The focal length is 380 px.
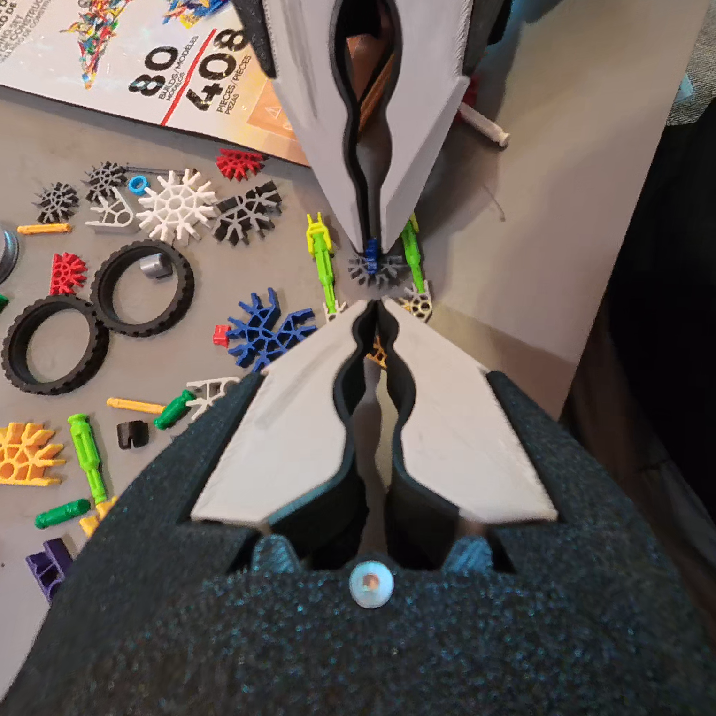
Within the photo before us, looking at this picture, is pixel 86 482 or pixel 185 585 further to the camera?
pixel 86 482

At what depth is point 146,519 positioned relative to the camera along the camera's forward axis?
6.7cm

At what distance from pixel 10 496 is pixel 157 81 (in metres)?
0.199

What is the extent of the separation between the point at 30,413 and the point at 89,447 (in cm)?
3.6

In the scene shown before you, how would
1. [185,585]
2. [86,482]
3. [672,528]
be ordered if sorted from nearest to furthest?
1. [185,585]
2. [86,482]
3. [672,528]

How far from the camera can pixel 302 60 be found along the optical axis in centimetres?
11.4

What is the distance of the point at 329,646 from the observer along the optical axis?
0.155ft

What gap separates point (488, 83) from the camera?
174 mm

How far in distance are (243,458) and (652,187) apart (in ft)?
0.843

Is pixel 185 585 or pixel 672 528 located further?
pixel 672 528

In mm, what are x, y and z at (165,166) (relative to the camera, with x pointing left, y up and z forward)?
(95, 96, 191)

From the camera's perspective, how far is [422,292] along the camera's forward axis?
153mm

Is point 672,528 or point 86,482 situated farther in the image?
point 672,528

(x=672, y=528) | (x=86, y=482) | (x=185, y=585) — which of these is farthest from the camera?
(x=672, y=528)

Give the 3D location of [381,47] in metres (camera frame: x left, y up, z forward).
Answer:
(-0.012, 0.154, 0.180)

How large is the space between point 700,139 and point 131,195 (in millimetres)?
283

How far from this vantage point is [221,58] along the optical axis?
18.0 cm

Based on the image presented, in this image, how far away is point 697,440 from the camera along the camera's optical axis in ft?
0.604

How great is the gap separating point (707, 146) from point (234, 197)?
0.227 meters

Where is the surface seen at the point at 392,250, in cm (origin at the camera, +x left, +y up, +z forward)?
(-1.6, 4.8, 16.3)

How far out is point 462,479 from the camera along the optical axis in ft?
0.228

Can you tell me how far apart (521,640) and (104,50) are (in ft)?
0.970

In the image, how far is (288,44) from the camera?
0.112m
